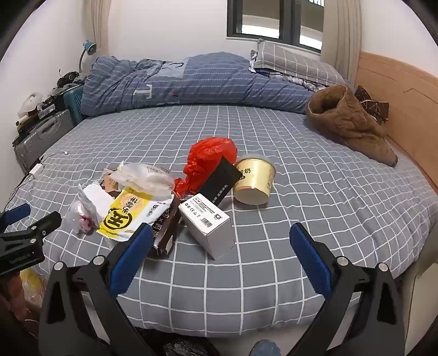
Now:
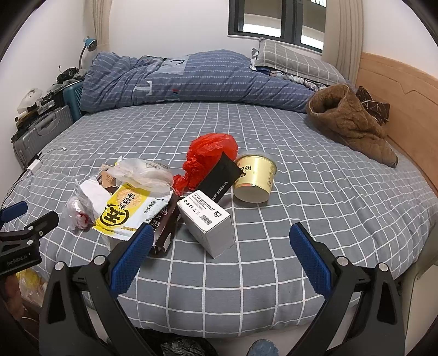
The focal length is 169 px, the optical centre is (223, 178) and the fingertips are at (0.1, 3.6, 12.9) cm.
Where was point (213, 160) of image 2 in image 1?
[213, 164]
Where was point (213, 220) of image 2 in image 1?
[213, 223]
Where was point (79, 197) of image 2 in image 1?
[82, 201]
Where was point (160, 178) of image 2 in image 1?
[161, 182]
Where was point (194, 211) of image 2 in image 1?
[195, 214]
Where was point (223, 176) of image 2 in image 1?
[223, 179]
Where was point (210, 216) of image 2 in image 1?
[211, 219]
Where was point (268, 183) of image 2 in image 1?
[267, 185]
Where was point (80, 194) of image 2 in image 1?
[83, 198]
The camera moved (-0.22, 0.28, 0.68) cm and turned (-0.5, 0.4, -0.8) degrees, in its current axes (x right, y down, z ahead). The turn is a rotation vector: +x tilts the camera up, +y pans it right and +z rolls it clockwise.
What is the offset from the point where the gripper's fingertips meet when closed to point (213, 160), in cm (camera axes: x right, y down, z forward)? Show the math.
Same point in image 1: (213, 164)
Lens distortion: small
Without the rotation = (213, 164) rotated by (0.5, -0.4, 0.8) degrees = (212, 162)
Shift in y = 162 − 160 = 2 px, too small to triangulate
Depth ≈ 31.0 cm
Right of the camera = (x − centre x) × depth / focal length = (213 − 223) × 31.0 / 169 = -1.8 cm
Down from the camera = (y − centre y) × depth / focal length = (160 − 178) × 31.0 / 169 = -3.3 cm
From the fingertips = (right, down, depth) − fingertips = (-1.8, -3.3, 31.0) − (0.1, 3.6, 12.9) = (-1.9, -6.9, 18.1) cm
Between the fingers? no
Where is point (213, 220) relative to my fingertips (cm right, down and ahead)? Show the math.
Same point in image 1: (213, 223)
Lens distortion: small
Without the rotation = (213, 223) rotated by (0.5, -0.4, 0.8) degrees = (211, 221)
Shift in x = 211 − 213 = -2 px, too small to triangulate
Depth ≈ 19.5 cm
Right of the camera ≈ -1.2 cm
Down from the camera ≈ 5.0 cm
From the fingertips = (right, down, depth) − fingertips = (-1.2, 5.0, 19.5) − (0.1, 3.6, 12.9) = (-1.3, 1.4, 6.6) cm
Between the fingers? no
